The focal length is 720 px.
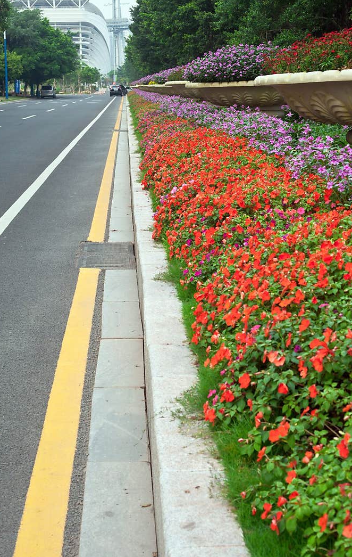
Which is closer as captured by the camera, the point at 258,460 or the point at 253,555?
the point at 253,555

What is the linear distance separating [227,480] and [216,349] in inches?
40.6

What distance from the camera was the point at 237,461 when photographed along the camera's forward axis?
261 centimetres

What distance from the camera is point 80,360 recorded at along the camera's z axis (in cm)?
428

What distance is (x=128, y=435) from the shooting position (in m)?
3.37

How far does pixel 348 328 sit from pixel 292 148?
4572mm

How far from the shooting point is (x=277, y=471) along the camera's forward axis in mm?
2326

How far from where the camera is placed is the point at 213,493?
2.47 metres

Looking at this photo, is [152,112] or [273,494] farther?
[152,112]

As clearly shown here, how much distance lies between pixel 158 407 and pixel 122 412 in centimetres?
53

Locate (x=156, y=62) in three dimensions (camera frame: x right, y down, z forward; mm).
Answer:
(-1575, -17545, 58536)

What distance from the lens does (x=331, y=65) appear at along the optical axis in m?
7.84

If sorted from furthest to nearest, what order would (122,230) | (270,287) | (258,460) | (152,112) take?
(152,112) > (122,230) > (270,287) > (258,460)

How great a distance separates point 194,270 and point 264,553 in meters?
2.56

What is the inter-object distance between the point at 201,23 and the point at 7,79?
4801 centimetres

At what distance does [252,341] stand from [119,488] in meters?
0.81

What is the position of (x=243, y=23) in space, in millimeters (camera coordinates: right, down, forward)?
(2518, -9522, 26846)

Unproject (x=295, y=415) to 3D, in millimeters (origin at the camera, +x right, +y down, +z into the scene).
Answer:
(454, 516, 2710)

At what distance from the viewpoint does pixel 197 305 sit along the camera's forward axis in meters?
4.03

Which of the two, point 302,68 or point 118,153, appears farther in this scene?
point 118,153

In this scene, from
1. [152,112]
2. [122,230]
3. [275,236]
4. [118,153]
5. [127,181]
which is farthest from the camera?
[152,112]

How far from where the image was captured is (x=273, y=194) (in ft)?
16.0

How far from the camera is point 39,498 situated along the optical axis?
2876 millimetres
